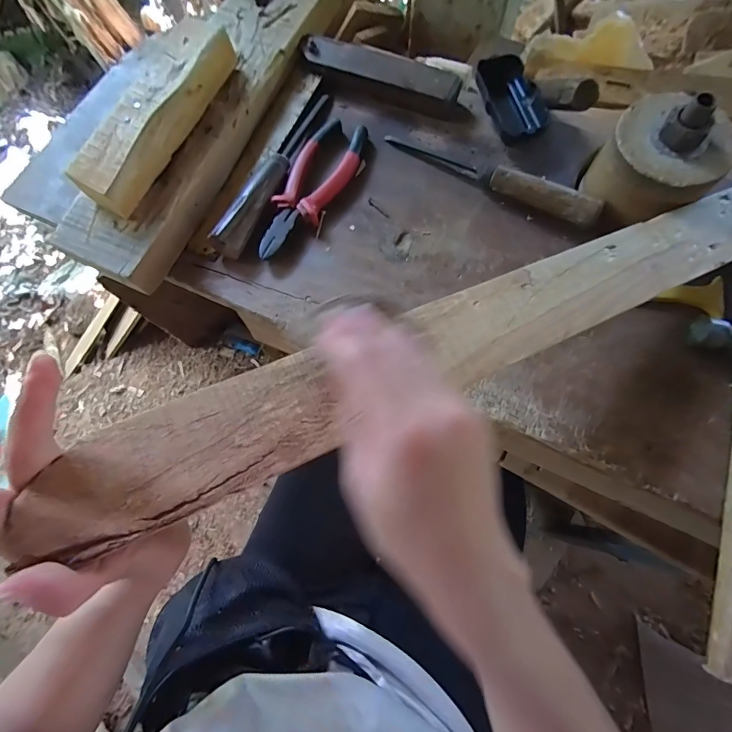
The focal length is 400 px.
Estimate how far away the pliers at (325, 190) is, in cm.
42.8
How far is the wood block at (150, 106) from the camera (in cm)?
40.4
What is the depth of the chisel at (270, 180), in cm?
43.2
